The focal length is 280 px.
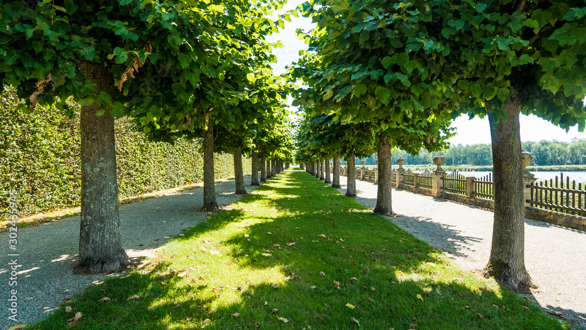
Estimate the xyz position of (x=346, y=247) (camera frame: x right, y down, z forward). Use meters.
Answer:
(1.12, 1.73, 5.89)

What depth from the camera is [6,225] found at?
6703mm

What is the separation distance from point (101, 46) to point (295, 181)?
24387mm

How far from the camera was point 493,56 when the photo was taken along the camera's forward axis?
132 inches

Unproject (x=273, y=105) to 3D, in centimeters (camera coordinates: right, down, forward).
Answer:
(-42, -133, 629)

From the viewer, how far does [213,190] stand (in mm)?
9906

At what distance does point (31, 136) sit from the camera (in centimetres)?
740

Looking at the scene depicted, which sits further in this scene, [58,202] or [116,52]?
[58,202]

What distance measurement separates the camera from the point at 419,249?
5.93 meters

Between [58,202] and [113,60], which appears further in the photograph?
[58,202]

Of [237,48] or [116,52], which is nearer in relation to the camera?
[116,52]

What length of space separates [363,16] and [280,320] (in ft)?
11.5

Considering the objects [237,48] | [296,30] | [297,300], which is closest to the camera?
[297,300]

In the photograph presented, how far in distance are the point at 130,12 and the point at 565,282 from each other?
23.8 ft

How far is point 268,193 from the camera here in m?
16.0

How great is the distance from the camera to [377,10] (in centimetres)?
313

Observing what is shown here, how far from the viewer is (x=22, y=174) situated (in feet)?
23.7

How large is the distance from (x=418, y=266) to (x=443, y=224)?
4787 millimetres

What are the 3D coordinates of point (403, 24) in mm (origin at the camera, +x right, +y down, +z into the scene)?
(1164, -1481, 2971)

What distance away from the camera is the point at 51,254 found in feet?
16.4

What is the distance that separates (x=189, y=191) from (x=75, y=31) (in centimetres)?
1389

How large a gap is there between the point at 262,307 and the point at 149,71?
342 cm

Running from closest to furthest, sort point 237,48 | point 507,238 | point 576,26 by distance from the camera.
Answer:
point 576,26, point 507,238, point 237,48
